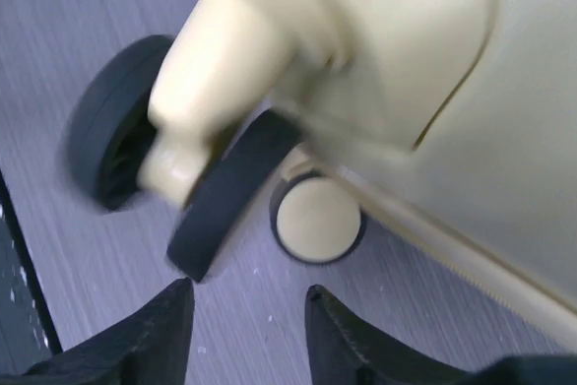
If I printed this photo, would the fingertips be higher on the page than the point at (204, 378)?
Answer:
Yes
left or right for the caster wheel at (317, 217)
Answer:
Right
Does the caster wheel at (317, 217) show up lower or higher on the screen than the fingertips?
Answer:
Higher
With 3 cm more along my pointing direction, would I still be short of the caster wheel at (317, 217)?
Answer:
Yes
